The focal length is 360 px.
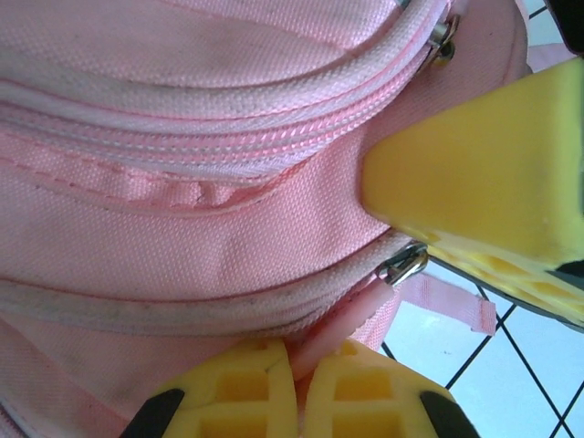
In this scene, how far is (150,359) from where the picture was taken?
79mm

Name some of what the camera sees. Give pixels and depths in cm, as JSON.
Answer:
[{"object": "metal slider", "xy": [404, 265], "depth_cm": 8.3}]

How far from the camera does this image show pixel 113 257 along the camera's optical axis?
0.217ft

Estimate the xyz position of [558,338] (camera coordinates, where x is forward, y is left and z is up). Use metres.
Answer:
(0.314, -0.236, -0.104)

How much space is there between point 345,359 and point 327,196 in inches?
1.35

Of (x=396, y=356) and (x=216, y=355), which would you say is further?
(x=396, y=356)

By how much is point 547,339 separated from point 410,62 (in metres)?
0.333

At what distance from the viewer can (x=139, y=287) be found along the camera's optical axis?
0.225 feet

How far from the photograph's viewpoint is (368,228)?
79 millimetres

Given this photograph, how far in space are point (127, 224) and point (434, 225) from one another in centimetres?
5.8

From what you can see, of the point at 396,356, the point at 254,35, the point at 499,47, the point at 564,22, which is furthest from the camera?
the point at 396,356

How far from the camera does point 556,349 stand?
1.018ft

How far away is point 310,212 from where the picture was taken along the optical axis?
0.244ft

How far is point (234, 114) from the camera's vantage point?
0.198 feet

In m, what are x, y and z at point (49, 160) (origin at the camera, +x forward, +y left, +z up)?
(0.061, 0.041, 0.010)

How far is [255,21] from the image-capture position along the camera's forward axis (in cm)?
6.3

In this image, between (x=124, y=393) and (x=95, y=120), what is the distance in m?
0.060

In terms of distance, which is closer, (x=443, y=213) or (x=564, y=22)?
(x=443, y=213)
